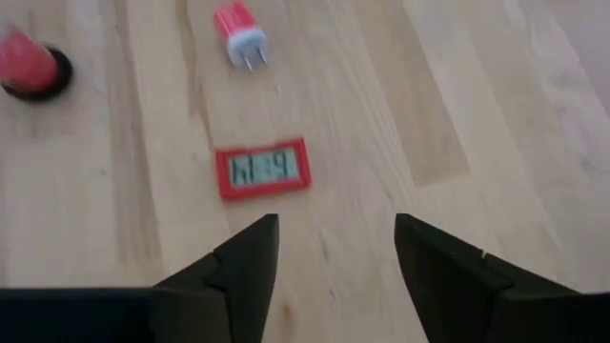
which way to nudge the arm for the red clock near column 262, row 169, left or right Left
